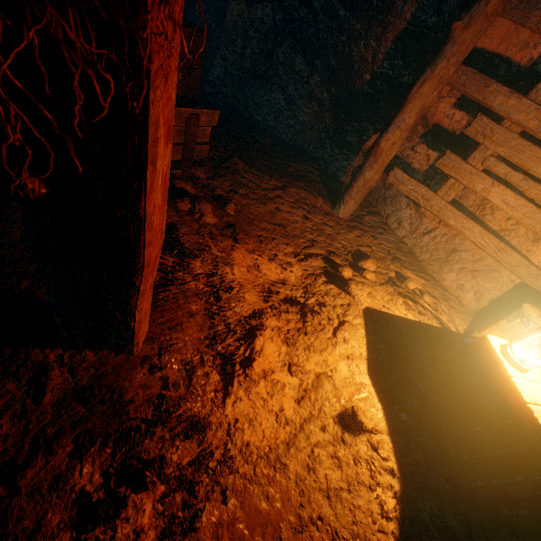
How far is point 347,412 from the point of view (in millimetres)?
2283

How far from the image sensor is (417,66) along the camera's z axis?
3871 millimetres

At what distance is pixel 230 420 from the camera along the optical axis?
200 cm

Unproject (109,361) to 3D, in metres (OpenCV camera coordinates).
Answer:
(-1.13, 0.64, 1.89)

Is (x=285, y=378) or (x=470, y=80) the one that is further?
(x=470, y=80)

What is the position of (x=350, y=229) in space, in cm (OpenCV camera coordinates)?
(136, -70, 459)

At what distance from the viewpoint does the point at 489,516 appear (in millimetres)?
1931

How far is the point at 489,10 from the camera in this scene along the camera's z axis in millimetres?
2846

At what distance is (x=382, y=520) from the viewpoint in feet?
6.29

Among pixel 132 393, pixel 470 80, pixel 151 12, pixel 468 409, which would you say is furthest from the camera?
pixel 470 80

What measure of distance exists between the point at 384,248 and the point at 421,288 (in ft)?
2.97

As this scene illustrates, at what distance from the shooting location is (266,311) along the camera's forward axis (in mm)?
2760

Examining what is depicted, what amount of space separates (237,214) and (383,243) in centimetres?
259

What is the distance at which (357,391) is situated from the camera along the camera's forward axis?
2.45 m

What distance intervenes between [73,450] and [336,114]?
5.95 metres

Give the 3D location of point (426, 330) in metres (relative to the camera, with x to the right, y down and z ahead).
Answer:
(1.91, 0.73, 3.31)

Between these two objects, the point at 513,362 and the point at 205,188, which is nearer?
the point at 513,362

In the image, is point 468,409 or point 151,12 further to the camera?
point 468,409

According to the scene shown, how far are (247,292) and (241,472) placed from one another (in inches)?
60.9

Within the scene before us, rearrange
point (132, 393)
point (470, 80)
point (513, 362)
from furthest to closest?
point (470, 80) → point (513, 362) → point (132, 393)

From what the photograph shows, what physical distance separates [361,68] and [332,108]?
0.89 meters

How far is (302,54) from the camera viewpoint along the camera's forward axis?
503cm

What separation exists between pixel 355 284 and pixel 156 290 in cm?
219
